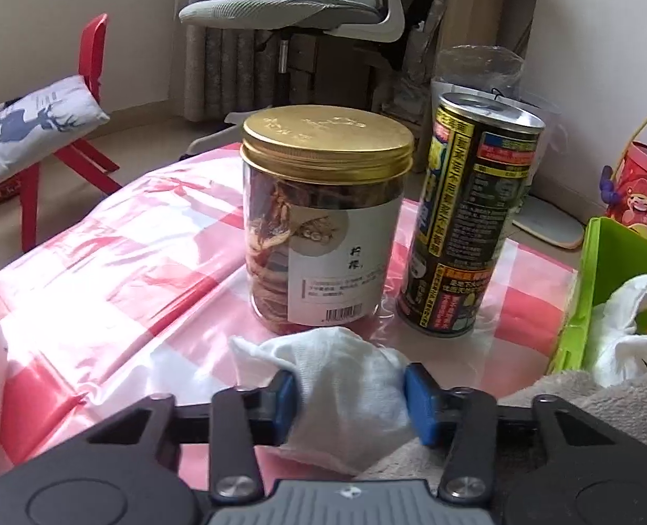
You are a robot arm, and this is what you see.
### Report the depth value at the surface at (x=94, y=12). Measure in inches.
About 40.4in.

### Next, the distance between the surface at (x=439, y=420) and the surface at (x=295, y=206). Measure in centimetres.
roughly 10.6cm

